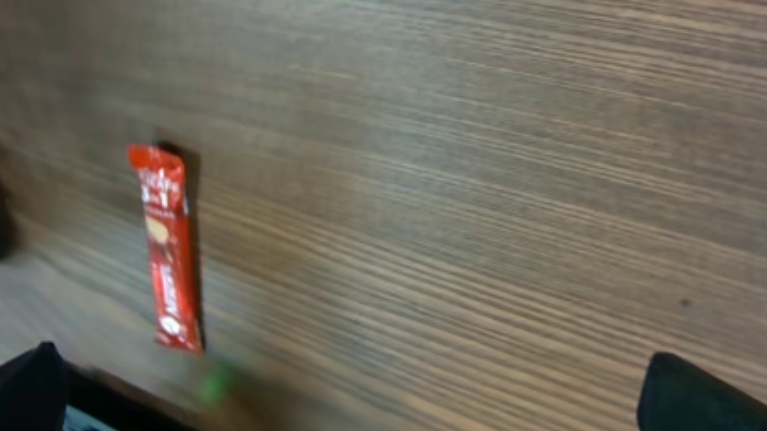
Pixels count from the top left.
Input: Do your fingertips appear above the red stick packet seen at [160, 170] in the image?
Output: No.
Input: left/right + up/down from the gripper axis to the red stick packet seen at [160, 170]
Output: Shift 3.9 inches to the left and 2.4 inches down.
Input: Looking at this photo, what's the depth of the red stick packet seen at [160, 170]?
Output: It's 12.0 inches away.
